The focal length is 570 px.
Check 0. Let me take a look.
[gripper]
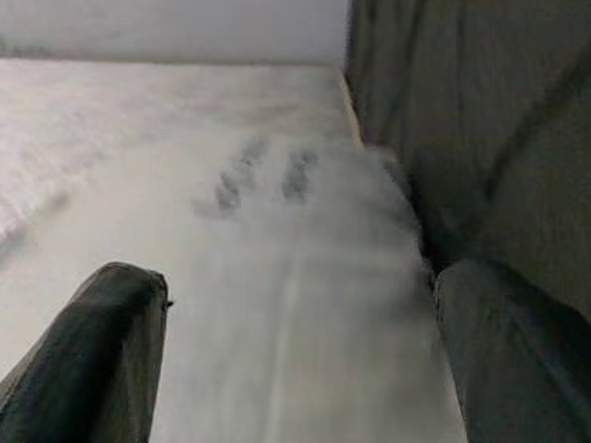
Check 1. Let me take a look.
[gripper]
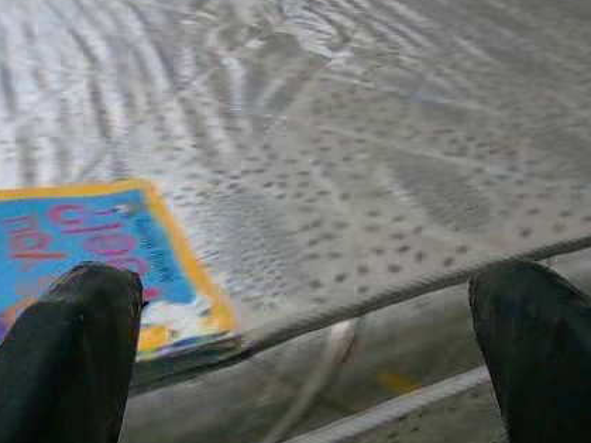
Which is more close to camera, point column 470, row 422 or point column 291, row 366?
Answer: Going with point column 291, row 366.
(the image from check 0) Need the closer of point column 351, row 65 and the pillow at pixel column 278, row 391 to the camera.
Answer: The pillow at pixel column 278, row 391, it seems.
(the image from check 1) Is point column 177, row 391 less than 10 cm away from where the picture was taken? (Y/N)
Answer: N
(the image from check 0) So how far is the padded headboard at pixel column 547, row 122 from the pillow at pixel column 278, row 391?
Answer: It's about 16.5 cm.
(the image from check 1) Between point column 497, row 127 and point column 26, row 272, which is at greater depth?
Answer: I think point column 497, row 127.
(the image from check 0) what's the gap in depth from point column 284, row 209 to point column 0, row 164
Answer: Roughly 42.3 cm farther from the camera.
